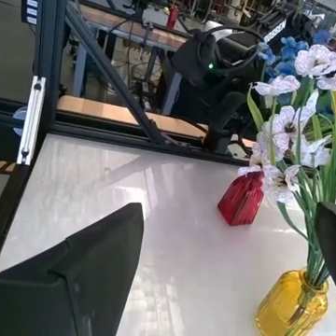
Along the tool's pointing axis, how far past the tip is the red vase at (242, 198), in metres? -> 0.367 metres in the pointing direction.
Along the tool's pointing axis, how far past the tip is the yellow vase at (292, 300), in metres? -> 0.172 metres in the pointing direction.
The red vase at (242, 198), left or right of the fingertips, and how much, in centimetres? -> 6.0 centimetres to the right to line up with the red vase at (242, 198).
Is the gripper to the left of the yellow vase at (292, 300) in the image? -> Yes
